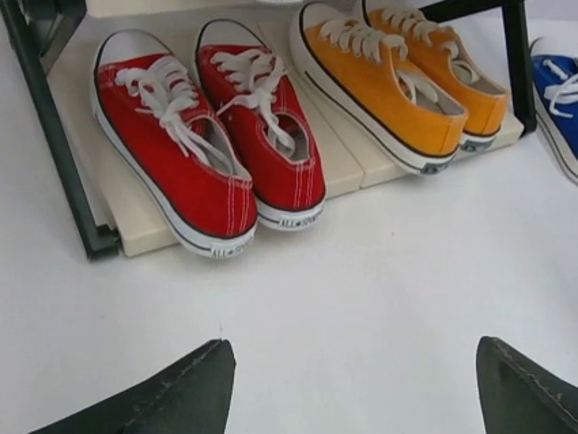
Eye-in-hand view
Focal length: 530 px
The orange shoe located at <359, 65> is roughly 8.0 cm across.
